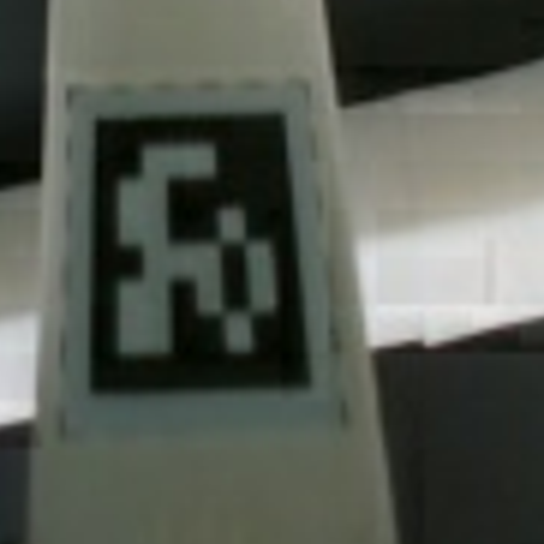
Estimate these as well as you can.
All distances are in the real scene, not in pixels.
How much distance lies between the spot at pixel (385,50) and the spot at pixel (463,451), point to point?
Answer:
About 9.1 centimetres.
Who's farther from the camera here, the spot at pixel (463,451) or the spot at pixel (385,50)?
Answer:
The spot at pixel (463,451), by depth.
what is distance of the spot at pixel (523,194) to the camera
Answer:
The depth is 23.1 centimetres.
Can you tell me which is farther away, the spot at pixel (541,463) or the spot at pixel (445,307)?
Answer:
Farther: the spot at pixel (541,463)
